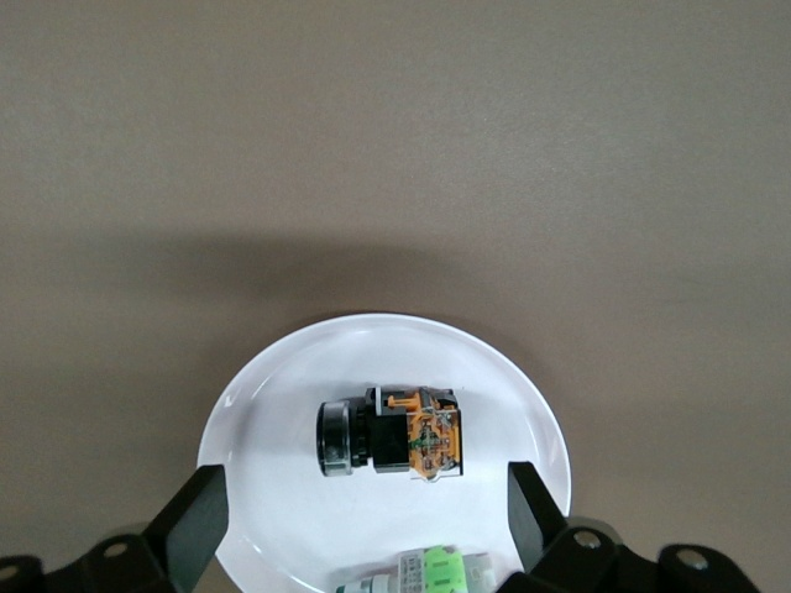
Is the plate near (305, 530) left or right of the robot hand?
Left

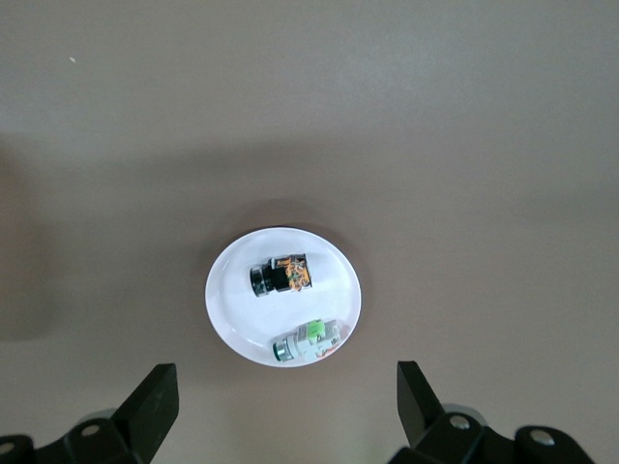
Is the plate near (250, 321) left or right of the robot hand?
Left

